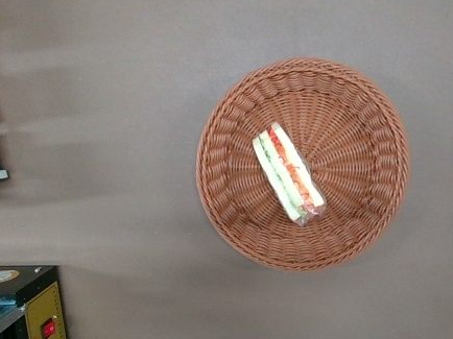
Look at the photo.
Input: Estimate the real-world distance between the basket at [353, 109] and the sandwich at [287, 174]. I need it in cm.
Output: Just about 14.8 cm.
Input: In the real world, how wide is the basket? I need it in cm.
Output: About 29.4 cm, judging by the image.
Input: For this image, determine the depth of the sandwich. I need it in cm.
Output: Maybe 52.6 cm.
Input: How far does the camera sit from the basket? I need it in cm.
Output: 57.4 cm.
